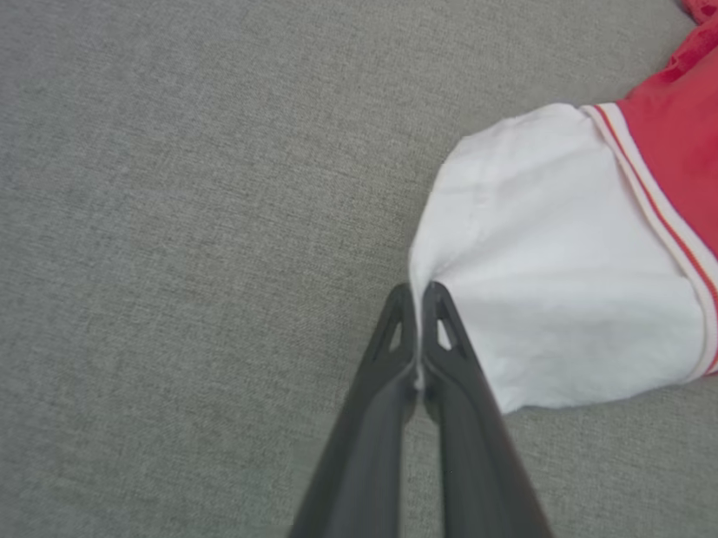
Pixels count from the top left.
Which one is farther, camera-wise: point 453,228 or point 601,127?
point 601,127
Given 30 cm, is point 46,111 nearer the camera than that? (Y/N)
Y
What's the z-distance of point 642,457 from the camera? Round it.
about 15 cm
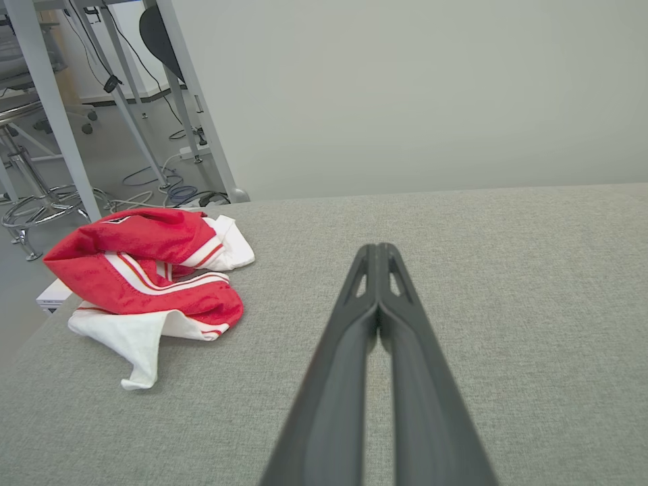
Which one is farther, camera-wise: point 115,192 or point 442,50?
point 115,192
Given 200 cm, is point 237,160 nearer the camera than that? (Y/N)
Y
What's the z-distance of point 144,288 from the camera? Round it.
about 32 cm
